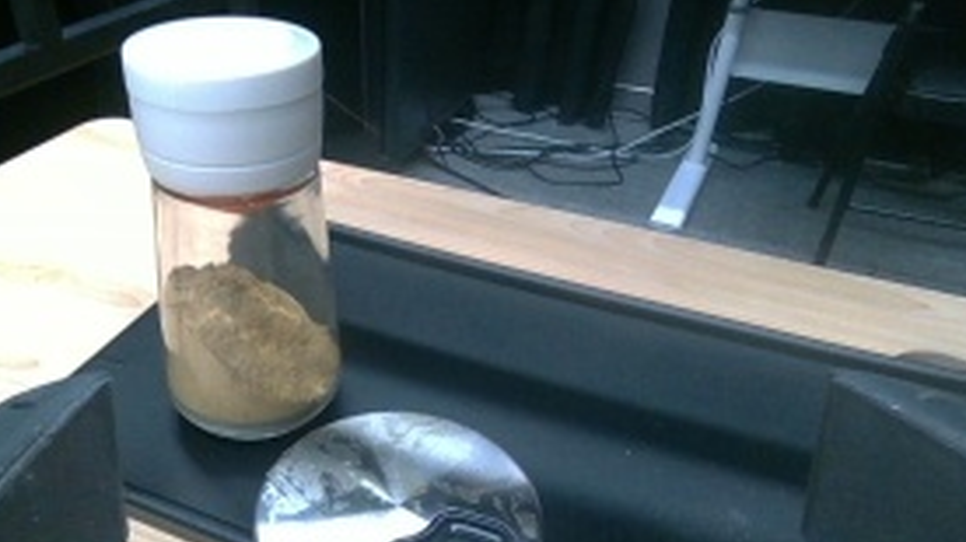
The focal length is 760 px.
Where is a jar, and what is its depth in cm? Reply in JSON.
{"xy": [397, 512], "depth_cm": 13.4}
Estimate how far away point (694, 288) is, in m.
0.380
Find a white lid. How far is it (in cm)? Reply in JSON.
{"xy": [222, 71], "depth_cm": 19.6}
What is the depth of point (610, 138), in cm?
210.6
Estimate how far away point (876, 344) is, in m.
0.346
